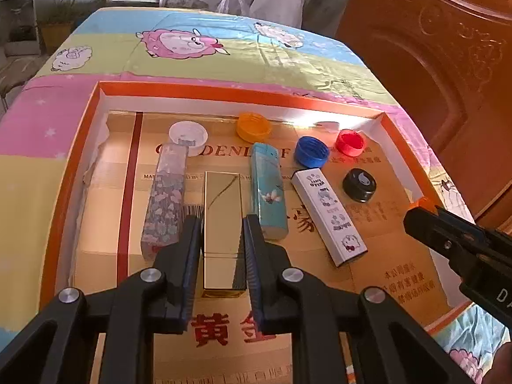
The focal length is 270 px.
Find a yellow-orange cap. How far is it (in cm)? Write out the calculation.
Location: (252, 126)
Endpoints: (235, 124), (271, 132)
Size in the image = √((271 - 235)² + (132 - 124)²) = 37 px
Actual size ≈ 3.2 cm
Distance from the camera = focal length × actual size / size in the image = 270 × 3.2 / 37 = 23.4 cm
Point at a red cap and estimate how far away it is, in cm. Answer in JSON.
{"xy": [349, 143], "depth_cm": 25.4}
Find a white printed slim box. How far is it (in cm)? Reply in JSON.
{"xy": [329, 218], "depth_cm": 17.2}
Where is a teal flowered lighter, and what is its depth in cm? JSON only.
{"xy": [268, 191], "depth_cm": 17.7}
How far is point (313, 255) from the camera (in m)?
0.164
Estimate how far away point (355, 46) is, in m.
0.828
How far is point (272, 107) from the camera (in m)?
0.248
